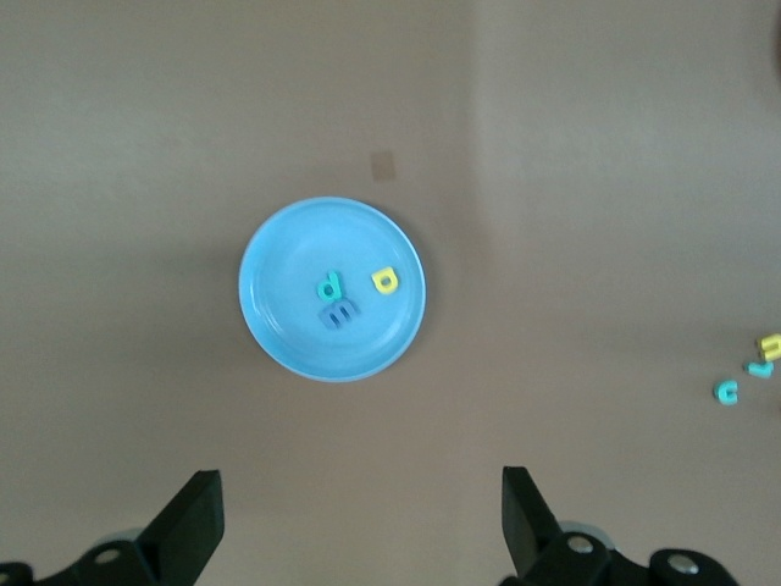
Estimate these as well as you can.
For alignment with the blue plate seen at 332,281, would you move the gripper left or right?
left

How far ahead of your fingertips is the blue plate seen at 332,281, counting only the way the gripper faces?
approx. 35.5 cm

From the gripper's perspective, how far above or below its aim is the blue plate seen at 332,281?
up: 5.0 cm

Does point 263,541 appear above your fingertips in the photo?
no

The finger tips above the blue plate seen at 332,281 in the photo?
no

